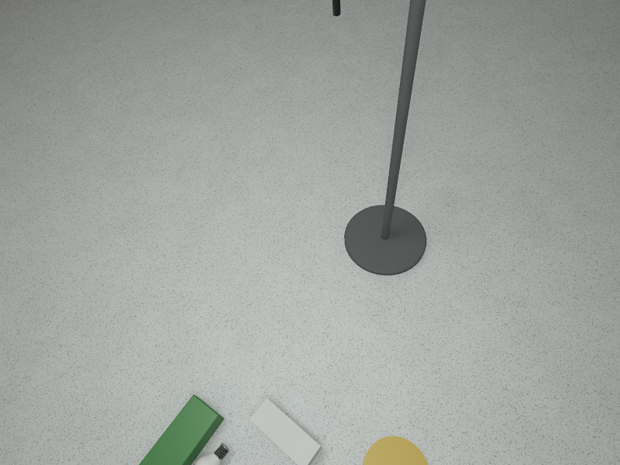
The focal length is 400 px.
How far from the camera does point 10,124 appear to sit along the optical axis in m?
1.079

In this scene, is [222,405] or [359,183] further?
[359,183]

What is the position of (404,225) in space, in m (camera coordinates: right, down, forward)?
(0.187, -0.013, 0.779)

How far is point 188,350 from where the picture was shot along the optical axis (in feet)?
2.270

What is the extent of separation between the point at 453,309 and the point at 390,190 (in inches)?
9.55

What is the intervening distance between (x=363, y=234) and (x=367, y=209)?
61 mm

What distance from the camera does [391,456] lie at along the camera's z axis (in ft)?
1.891

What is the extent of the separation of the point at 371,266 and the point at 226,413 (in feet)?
1.147

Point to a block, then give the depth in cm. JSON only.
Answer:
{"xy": [286, 433], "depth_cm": 57.7}

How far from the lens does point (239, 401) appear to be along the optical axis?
2.095 ft

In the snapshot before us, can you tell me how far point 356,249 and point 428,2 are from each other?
36.76 inches

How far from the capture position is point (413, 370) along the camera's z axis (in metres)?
0.643

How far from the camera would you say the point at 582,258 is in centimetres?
72.5

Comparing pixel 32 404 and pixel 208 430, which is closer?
pixel 208 430

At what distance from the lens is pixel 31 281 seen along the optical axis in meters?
0.797

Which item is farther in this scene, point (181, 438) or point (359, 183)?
point (359, 183)

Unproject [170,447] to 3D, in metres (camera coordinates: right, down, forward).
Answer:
(-0.205, 0.315, 0.579)

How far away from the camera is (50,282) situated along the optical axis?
79.2 cm
